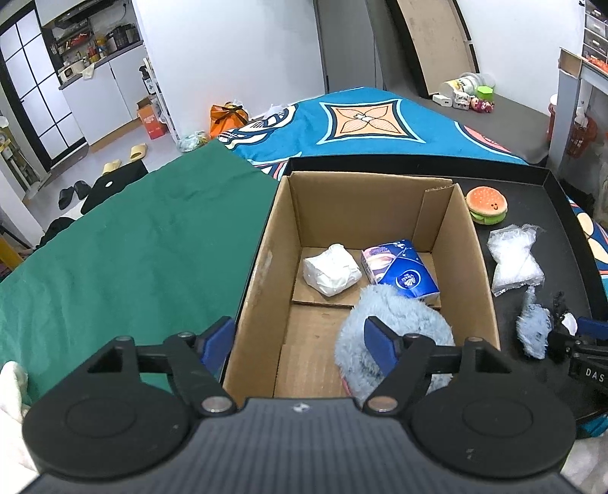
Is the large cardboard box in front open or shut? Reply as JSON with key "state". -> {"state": "open"}
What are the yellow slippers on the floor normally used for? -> They are worn on the feet, usually for walking around indoors.
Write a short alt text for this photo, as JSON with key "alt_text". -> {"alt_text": "A robot gripper above an open cardboard box holding a fluffy light-blue item, a blue and white pack and a white crumpled item, with a toy burger on a black tray beside it."}
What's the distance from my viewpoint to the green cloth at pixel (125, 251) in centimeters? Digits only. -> 38.3
